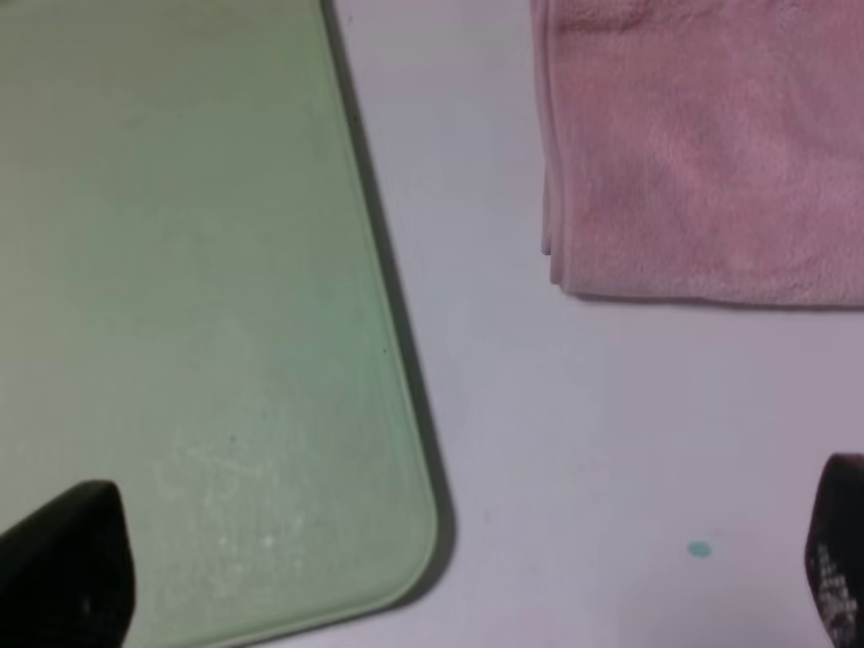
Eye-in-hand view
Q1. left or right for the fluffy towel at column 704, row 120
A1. right

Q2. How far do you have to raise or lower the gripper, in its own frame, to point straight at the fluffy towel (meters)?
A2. up 0.019 metres

